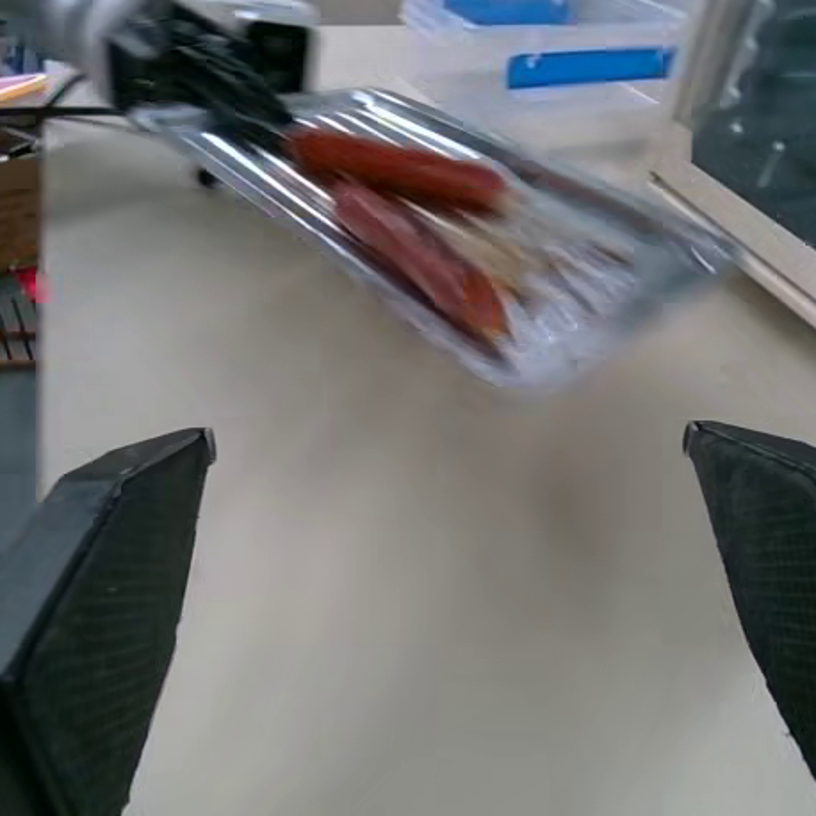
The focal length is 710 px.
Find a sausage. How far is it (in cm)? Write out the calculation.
Location: (437, 182)
Edge pixels: (390, 192), (400, 149)
Apparent span = √((400 − 390)² + (192 − 149)²) = 44 px
Physical span ≈ 1.8 cm
Depth = focal length × physical span ÷ apparent span = 710 × 1.8 ÷ 44 = 29.0 cm
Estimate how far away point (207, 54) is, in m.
0.329
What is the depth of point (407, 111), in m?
0.343
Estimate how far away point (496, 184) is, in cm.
26.5
